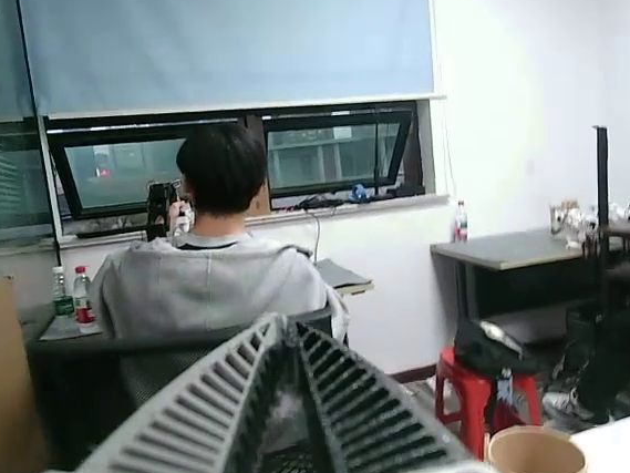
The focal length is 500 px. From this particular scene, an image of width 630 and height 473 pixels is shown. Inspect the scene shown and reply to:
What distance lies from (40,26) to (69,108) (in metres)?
0.300

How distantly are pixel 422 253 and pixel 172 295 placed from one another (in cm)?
170.0

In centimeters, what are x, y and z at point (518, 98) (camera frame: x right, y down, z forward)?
(98.9, -67.3, 246.9)

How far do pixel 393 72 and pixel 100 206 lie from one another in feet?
4.538

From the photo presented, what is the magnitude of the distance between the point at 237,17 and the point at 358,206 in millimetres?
939

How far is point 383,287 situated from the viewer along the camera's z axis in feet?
7.651

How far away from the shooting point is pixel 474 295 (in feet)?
7.284

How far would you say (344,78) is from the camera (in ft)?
7.130

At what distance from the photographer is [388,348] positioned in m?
2.375

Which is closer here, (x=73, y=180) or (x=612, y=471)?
(x=612, y=471)

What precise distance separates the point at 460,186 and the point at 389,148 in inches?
15.19

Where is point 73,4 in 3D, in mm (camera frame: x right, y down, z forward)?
(-884, -848, 1811)

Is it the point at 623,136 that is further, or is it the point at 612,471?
the point at 623,136

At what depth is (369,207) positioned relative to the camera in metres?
2.273

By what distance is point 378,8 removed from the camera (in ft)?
7.159

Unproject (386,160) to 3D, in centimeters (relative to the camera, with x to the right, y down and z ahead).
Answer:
(34.2, -36.4, 239.8)

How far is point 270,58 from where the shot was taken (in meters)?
2.064

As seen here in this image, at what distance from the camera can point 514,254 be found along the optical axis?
2.074 m

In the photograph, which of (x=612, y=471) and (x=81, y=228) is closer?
(x=612, y=471)

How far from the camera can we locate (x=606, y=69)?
8.500 feet

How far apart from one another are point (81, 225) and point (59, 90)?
1.713 ft
